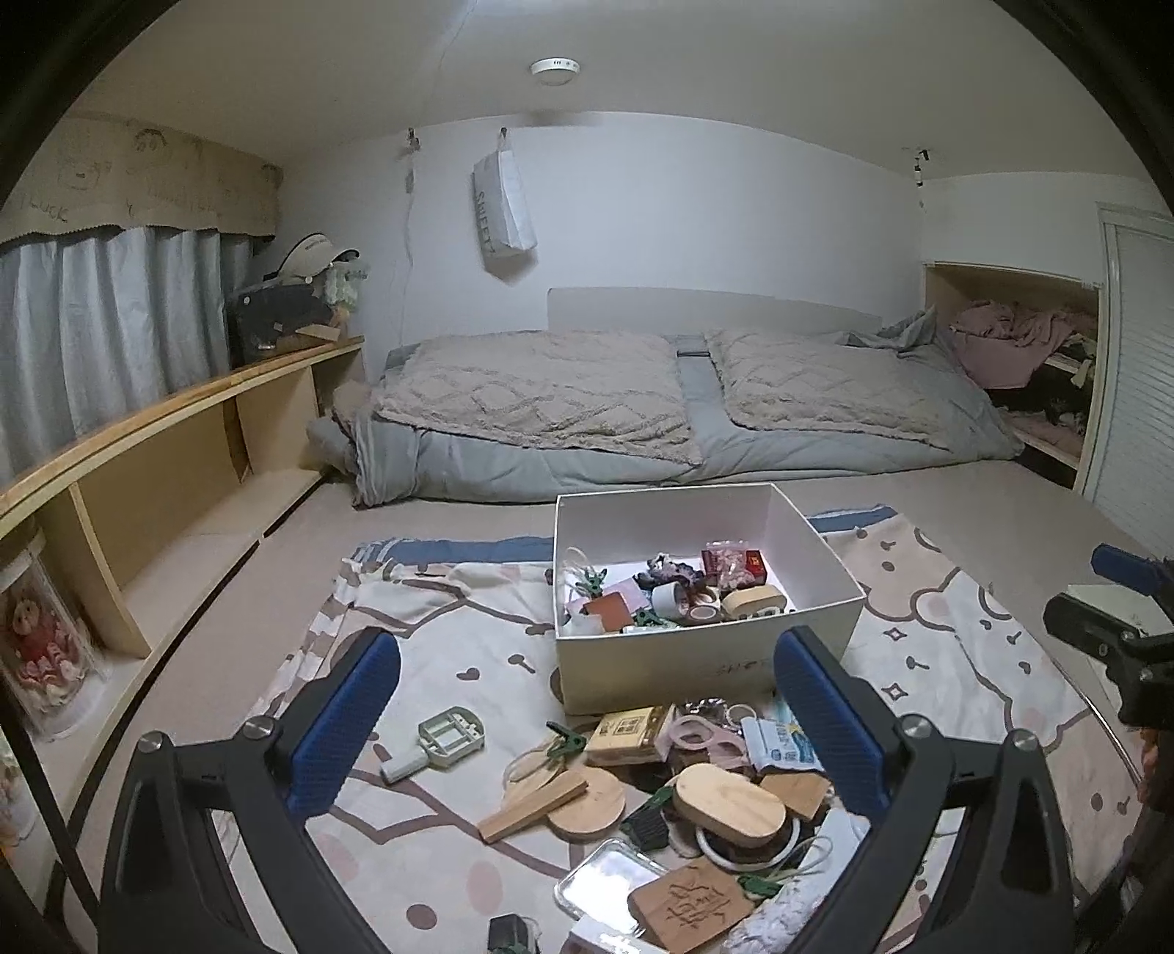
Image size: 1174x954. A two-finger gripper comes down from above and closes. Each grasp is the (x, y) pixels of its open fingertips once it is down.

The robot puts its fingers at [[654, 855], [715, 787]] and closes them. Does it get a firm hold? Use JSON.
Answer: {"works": false, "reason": "finger_hits_object"}

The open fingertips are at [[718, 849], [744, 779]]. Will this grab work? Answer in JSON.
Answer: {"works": true}

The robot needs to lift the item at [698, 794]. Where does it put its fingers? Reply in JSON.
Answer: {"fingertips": [[681, 835], [740, 771]]}

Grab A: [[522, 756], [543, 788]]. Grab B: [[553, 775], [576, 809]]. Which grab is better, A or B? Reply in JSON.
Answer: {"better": "B", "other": "finger_hits_object"}

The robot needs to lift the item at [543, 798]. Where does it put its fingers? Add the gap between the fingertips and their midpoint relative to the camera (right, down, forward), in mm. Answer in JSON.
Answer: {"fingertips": [[531, 780], [557, 820]], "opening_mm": 46, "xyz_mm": [-32, 241, 308]}

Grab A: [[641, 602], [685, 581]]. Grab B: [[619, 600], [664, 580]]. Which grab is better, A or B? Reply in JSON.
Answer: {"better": "A", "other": "finger_hits_object"}

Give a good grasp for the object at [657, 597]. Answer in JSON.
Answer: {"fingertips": [[644, 583], [702, 594]]}

